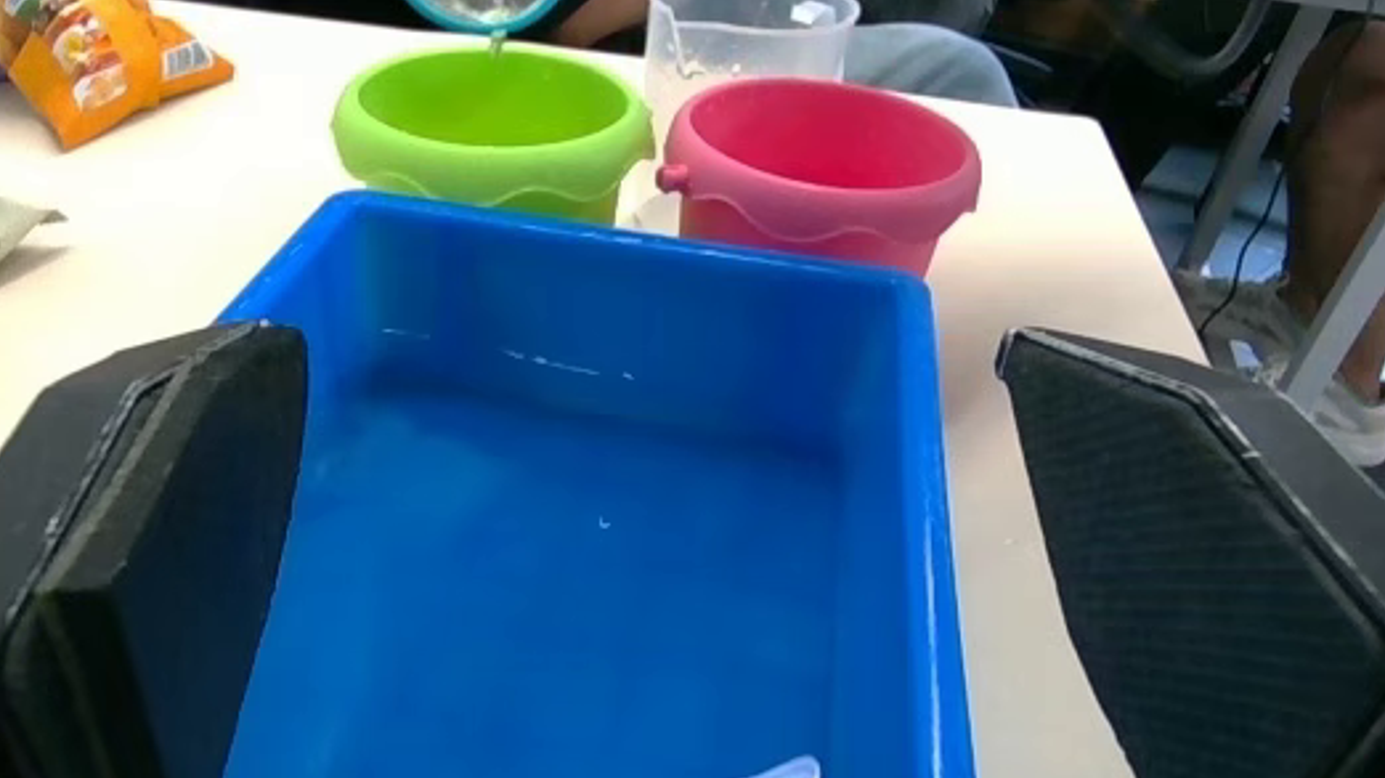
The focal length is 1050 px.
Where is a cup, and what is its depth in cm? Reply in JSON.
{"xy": [802, 134], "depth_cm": 42.8}
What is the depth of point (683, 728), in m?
0.265
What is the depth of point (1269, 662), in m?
0.064
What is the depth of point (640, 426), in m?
0.366
